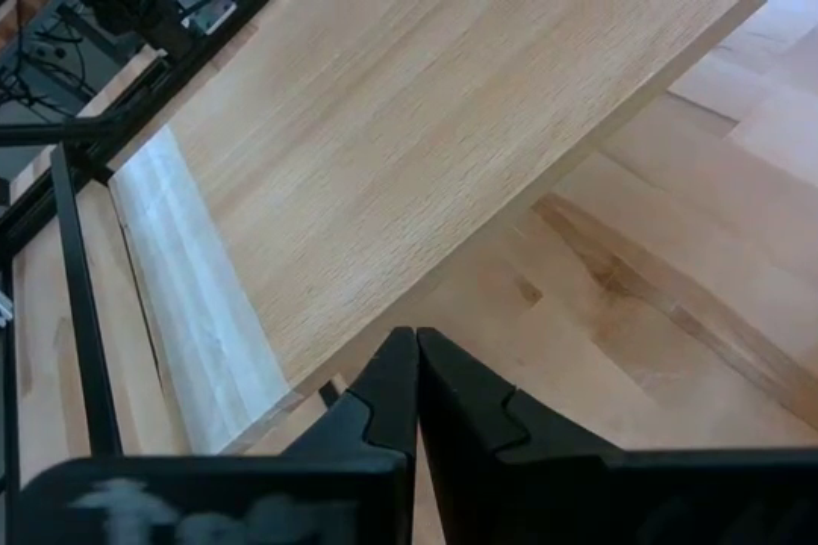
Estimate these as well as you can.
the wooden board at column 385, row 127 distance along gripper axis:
10.7cm
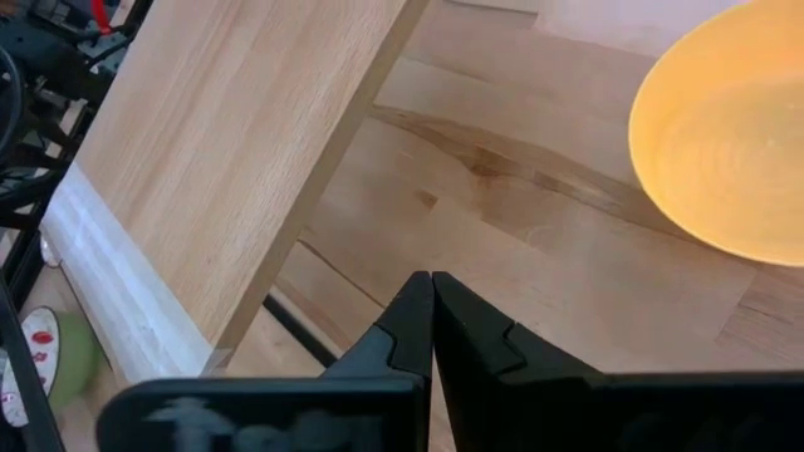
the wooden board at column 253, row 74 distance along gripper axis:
9.9cm
